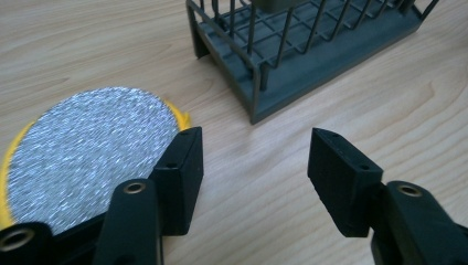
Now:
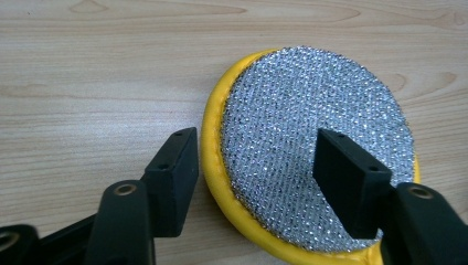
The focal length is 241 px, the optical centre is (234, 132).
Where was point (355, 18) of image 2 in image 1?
[167, 49]
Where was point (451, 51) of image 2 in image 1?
hidden
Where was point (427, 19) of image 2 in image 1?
hidden
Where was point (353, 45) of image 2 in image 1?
[165, 71]
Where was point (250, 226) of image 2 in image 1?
hidden
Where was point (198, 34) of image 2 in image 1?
[24, 110]
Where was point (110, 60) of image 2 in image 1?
out of view
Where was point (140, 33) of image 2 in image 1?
out of view
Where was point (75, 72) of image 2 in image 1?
out of view
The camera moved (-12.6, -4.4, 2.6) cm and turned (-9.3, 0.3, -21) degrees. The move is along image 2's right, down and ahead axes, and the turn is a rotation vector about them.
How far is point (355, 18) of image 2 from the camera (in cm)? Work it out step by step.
In image 1: (167, 49)
Lens distortion: small
Without the rotation = (167, 49) rotated by (9.3, -0.3, 21) degrees = (205, -18)
Disparity in x = 205 - 355 = -150 px
Pixels from centre = 205 - 234 = -29 px
Depth = (focal length × move right - pixels from centre × move ahead) / disparity = (241 × (-12.6) - (-29) × 2.6) / (-150) = (-3036.6 - (-75.4)) / (-150) = -2961.2 / (-150) = 19.7 cm
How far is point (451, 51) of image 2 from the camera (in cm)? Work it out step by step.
In image 1: hidden, so can't triangulate
Depth ≈ 20.2 cm
